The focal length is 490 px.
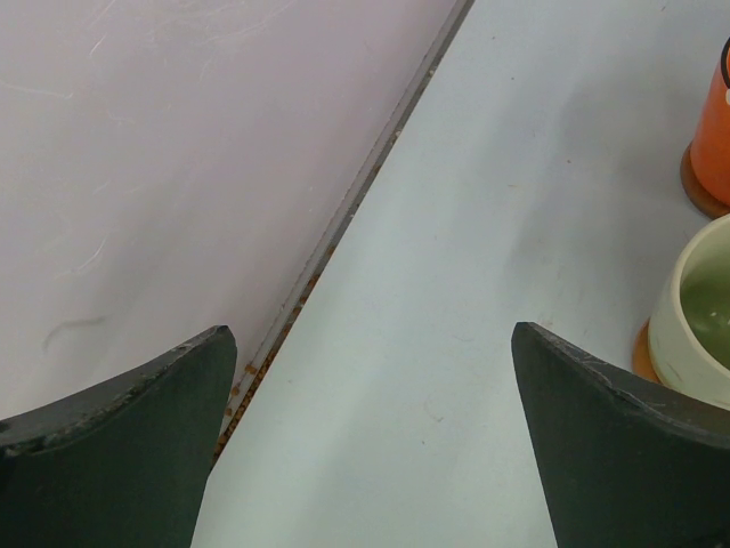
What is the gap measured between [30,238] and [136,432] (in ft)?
0.695

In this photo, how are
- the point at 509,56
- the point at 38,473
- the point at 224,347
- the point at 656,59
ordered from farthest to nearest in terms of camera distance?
the point at 509,56 → the point at 656,59 → the point at 224,347 → the point at 38,473

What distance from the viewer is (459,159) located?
389mm

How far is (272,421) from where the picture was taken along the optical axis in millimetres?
345

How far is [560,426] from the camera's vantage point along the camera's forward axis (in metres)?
0.110

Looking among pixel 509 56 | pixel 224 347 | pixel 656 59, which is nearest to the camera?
pixel 224 347

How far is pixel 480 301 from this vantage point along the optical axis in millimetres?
333

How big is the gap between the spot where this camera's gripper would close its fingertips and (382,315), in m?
0.204

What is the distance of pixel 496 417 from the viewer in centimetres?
29.8

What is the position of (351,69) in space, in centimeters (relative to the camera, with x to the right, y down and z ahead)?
(-1.1, -17.3, 41.4)

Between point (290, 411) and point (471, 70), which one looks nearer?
point (290, 411)

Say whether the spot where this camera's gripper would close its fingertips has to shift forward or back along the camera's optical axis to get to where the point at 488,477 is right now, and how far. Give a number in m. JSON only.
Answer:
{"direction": "forward", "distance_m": 0.136}

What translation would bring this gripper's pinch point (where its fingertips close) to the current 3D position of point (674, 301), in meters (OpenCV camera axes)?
(0.129, -0.008, 0.054)

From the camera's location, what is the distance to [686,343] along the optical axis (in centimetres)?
19.9

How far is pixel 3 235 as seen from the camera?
242 millimetres

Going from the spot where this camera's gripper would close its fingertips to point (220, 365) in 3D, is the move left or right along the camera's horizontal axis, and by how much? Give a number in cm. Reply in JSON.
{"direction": "left", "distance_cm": 4.2}

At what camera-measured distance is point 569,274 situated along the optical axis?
32.1 cm

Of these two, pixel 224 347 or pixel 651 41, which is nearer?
pixel 224 347

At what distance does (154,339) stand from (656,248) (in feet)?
1.102

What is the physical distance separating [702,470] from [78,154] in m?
0.290

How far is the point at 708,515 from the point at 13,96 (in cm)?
28.8

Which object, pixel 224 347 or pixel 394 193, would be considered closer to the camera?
pixel 224 347

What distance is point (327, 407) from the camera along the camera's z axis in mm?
336

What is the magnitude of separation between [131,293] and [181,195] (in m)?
0.069

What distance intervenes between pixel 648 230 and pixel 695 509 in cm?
29.6

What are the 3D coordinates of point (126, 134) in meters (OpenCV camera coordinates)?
(-0.134, -0.078, 0.277)

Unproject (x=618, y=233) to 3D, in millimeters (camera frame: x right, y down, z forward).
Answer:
(169, -27, 322)
